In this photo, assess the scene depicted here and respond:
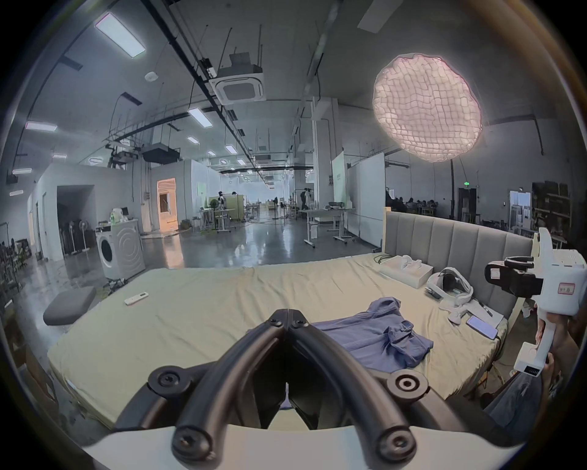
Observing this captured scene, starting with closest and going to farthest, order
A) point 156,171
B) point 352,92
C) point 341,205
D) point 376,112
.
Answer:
1. point 376,112
2. point 341,205
3. point 352,92
4. point 156,171

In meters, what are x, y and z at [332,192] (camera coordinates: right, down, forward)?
(1.378, -1.546, 6.010)

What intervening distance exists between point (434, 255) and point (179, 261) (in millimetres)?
3619

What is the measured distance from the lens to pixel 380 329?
50.0 centimetres

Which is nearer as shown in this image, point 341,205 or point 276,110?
point 341,205

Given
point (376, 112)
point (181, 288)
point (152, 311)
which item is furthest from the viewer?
point (376, 112)

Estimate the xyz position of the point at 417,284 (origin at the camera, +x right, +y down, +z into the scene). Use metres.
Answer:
(0.639, 0.253, 0.727)

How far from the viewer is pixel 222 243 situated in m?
4.076

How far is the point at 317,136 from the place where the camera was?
567.9cm

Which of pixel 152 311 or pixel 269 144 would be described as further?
pixel 269 144

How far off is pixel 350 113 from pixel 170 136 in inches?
297.38

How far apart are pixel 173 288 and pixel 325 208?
3.223 metres

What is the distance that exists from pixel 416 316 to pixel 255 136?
855.6 cm

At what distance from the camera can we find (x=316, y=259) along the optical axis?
2.792 m

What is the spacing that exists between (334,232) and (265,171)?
13.786ft

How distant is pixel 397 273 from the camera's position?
33.33 inches

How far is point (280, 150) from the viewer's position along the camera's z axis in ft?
24.487

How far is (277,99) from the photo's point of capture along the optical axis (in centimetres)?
531.2

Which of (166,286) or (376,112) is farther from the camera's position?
(376,112)

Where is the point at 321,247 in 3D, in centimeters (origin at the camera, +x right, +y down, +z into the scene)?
(56.2, 22.8, 344.7)

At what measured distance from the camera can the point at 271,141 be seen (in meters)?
7.281

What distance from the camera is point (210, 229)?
5.868 metres

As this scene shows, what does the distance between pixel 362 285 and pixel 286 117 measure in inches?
306.35
